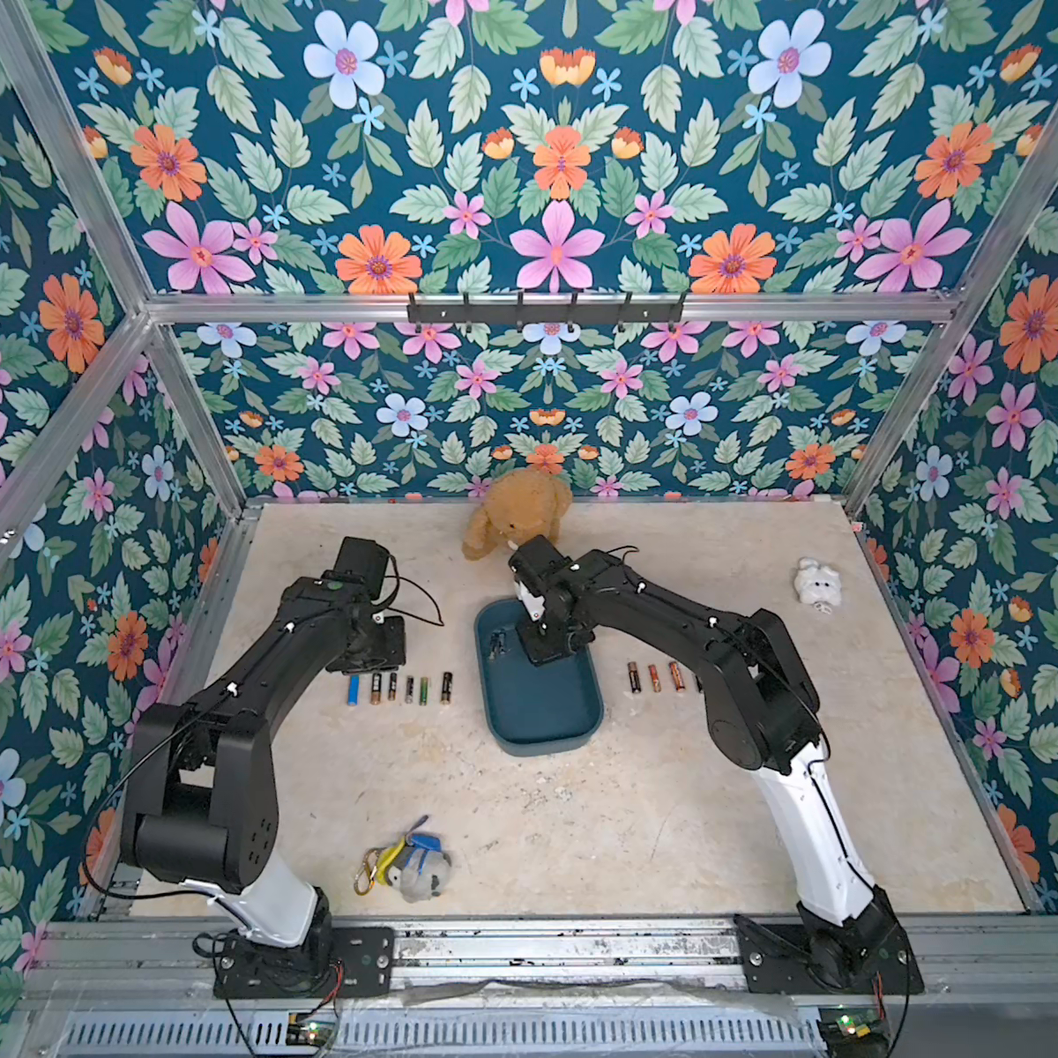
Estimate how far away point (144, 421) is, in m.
0.998
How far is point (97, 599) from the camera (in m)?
0.895
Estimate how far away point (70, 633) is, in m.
0.832
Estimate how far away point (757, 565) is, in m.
1.143
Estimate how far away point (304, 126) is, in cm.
77.7
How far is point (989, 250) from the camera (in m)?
0.882
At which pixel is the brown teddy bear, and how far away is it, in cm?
(516, 502), 98.2 cm
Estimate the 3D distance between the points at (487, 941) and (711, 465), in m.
0.867
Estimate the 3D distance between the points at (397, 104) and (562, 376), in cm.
44.1
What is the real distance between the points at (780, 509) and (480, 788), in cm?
77.5
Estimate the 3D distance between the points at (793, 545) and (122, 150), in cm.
116.9
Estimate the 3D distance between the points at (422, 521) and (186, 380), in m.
0.451
